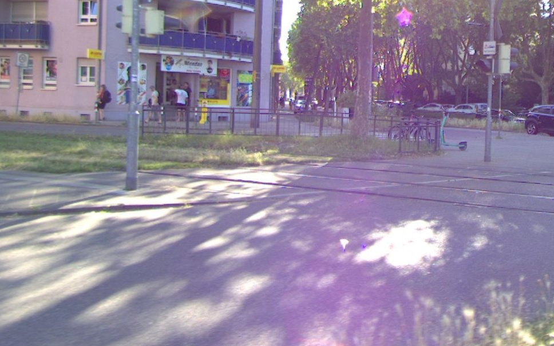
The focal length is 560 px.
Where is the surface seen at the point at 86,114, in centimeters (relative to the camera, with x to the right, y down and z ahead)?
(-907, -286, 2969)

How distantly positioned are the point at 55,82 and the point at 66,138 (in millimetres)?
15297

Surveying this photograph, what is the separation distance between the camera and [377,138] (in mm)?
16246

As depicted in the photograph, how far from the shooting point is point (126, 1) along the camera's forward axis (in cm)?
941

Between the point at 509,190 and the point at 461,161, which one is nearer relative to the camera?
the point at 509,190

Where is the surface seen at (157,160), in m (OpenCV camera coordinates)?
(-2.39, -0.27, 12.41)

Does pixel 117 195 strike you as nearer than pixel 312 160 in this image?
Yes

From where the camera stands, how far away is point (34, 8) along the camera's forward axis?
3133 centimetres

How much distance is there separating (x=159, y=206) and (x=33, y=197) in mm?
1684

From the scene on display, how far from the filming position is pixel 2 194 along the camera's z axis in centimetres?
855

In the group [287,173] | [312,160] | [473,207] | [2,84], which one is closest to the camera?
[473,207]

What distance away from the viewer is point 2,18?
30322 mm

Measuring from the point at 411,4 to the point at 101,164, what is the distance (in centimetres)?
1336

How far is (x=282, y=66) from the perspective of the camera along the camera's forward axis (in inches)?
1321

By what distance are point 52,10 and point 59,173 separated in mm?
21757

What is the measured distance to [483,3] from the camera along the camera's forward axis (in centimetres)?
1564

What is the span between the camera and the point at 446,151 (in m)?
15.7

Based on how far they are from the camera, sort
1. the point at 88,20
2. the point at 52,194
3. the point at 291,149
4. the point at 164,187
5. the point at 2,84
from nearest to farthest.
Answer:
the point at 52,194
the point at 164,187
the point at 291,149
the point at 88,20
the point at 2,84

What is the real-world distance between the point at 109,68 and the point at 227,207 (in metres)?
23.0

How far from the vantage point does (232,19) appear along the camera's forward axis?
3195 cm

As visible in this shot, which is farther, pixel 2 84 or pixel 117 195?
pixel 2 84

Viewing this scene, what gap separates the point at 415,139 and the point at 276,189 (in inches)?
326

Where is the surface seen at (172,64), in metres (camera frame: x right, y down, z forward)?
(-5.22, -5.42, 30.16)
